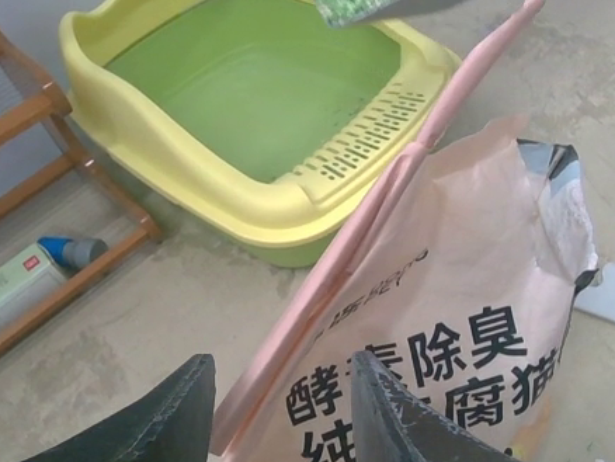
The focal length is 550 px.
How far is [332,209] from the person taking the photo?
16.71 inches

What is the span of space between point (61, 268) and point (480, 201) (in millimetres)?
418

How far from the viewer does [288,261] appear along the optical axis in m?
0.480

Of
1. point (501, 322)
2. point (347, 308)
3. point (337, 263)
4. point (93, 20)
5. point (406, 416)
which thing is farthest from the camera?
point (93, 20)

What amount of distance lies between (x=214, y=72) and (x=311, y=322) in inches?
22.52

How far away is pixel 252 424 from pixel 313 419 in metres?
0.050

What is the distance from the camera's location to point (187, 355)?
46.0 cm

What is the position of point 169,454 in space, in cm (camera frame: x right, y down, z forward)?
(-2.5, 4.1, 9.6)

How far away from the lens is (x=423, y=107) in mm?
464

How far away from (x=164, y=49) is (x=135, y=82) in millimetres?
52

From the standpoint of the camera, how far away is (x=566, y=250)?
8.93 inches

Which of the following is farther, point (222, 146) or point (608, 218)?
point (222, 146)

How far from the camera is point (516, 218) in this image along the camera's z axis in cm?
21.3

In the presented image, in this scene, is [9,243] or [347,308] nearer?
[347,308]

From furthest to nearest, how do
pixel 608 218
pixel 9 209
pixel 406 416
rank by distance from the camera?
pixel 9 209, pixel 608 218, pixel 406 416

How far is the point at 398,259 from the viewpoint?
0.196m

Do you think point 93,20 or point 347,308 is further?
point 93,20

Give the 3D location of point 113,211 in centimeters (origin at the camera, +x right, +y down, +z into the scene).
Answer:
(-20.6, -2.0, 58.2)

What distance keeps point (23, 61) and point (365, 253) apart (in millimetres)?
403

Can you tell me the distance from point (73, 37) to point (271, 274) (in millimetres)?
279

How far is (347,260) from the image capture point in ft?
0.575

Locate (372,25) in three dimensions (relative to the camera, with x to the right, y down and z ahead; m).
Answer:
(0.063, -0.197, 0.541)

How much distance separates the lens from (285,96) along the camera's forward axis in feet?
2.118
